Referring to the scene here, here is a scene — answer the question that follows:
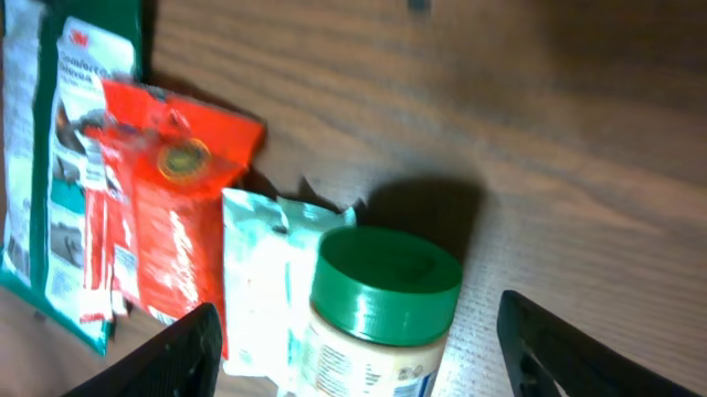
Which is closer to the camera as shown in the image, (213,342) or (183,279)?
(213,342)

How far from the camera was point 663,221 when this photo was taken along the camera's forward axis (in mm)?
149

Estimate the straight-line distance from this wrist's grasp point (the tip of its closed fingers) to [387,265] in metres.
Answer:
0.059

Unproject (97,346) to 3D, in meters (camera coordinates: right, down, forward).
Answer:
(-0.215, 0.128, 0.302)

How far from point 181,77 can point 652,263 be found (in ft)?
0.880

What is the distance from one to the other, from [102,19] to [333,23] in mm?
147

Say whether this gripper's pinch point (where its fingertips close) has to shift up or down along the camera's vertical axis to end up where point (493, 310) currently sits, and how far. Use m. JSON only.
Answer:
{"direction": "down", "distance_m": 0.024}

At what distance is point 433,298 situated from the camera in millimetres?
136

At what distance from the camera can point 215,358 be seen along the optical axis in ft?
0.306

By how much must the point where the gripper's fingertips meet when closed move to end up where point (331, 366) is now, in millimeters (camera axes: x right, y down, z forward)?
(-7, 34, 50)

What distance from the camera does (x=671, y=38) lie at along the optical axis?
0.448 feet

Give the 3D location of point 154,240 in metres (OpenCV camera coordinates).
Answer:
(-0.115, 0.026, 0.208)

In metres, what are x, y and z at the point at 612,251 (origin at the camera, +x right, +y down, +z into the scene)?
(0.117, 0.025, 0.158)

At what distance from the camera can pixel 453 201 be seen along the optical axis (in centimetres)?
18.0

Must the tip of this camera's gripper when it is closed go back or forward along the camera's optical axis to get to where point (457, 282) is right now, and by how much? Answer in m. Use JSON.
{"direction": "forward", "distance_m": 0.051}

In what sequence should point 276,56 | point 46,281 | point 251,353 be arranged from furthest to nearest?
point 46,281, point 251,353, point 276,56

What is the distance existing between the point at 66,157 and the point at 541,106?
0.971 ft

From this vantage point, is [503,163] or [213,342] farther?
[503,163]

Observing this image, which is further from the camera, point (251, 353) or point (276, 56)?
point (251, 353)

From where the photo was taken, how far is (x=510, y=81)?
0.159 metres

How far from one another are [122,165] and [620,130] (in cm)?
25.3

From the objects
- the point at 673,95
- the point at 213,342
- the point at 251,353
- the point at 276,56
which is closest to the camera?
the point at 213,342

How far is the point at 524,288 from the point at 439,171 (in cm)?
7.1

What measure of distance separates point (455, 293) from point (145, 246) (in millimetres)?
180

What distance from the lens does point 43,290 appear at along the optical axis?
0.996 feet

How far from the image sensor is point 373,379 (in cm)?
14.0

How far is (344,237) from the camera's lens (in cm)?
17.0
